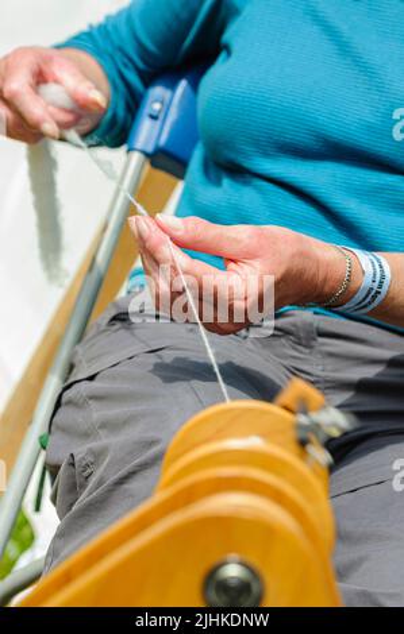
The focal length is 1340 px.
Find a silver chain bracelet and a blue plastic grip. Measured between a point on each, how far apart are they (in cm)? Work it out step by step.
Silver chain bracelet: pixel (343, 283), depth ~ 98.9 cm
Blue plastic grip: pixel (169, 122), depth ~ 128.7 cm
Gap in the image plane ~ 21.3 cm
Depth gap = 128.7 - 98.9 = 29.8 cm
Distance = sqrt(gap in the image plane**2 + depth gap**2) = sqrt(21.3**2 + 29.8**2) = 36.6 cm
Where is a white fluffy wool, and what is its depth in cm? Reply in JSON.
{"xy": [46, 211], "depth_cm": 130.1}
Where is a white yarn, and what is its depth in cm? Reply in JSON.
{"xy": [108, 170], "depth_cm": 117.2}
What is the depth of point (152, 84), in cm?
130.6
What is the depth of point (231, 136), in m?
1.13
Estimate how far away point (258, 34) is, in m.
1.15
